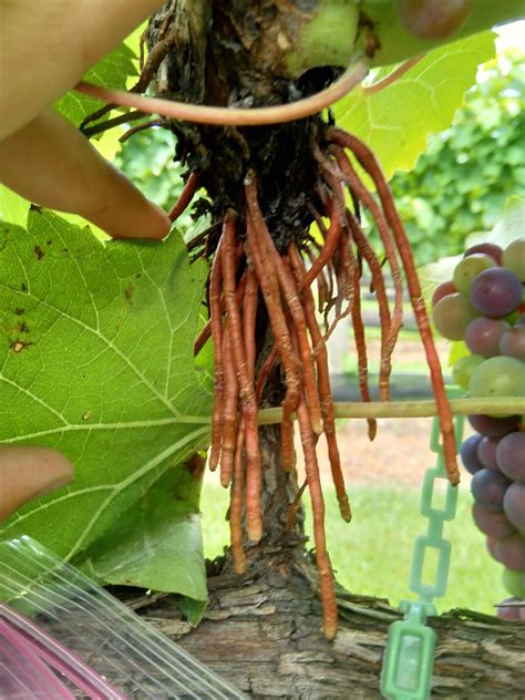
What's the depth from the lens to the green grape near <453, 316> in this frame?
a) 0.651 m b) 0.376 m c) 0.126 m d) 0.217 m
b)
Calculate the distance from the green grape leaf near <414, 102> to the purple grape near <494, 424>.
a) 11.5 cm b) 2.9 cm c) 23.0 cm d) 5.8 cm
a)
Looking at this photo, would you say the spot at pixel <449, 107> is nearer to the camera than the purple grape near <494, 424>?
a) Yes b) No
b)
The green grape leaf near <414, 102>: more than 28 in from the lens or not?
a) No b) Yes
a)
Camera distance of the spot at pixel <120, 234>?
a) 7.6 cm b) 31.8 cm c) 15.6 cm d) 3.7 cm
b)
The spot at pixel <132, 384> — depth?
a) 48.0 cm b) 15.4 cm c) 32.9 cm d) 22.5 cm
c)
